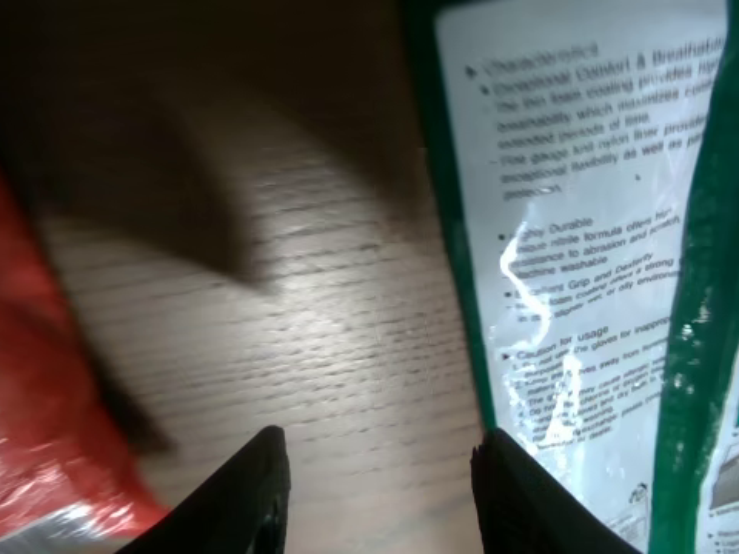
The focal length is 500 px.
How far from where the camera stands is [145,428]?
0.427 ft

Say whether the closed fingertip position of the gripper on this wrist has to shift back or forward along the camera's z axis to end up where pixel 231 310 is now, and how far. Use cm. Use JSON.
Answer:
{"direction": "forward", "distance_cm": 2.4}

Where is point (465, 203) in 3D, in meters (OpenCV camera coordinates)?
(0.022, -0.017, 0.117)

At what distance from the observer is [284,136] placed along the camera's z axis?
4.03 inches

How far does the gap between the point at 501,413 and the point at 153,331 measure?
10.0 centimetres

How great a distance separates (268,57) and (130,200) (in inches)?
1.58

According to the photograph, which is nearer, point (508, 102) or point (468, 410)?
point (508, 102)

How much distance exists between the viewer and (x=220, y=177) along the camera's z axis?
104mm

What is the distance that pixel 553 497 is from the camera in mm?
66

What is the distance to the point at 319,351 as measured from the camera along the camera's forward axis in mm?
129

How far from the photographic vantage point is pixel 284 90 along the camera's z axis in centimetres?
9.8

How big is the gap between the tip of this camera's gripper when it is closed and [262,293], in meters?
0.05

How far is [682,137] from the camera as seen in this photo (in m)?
0.12

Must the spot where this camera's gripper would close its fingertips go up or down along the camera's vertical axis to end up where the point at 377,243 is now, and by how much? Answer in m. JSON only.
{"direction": "up", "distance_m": 0.042}

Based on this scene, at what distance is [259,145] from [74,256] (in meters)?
0.05

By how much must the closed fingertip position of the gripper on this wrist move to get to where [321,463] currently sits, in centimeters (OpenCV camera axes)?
(-1.5, 2.2, 5.4)

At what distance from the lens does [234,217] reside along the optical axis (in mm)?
108

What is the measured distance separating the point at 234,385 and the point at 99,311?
3.7 cm

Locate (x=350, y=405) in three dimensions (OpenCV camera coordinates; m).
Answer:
(-0.005, 0.036, 0.140)

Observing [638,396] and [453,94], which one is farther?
[638,396]

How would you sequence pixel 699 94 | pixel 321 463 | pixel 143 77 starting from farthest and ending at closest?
pixel 321 463 → pixel 699 94 → pixel 143 77

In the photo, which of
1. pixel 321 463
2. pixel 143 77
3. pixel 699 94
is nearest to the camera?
pixel 143 77

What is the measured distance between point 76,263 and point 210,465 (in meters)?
0.07

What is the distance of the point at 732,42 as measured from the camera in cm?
10.9

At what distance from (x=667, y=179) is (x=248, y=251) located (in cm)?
10.3

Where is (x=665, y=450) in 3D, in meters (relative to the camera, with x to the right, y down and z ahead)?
(0.102, 0.059, 0.168)

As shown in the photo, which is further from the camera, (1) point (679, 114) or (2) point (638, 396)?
(2) point (638, 396)
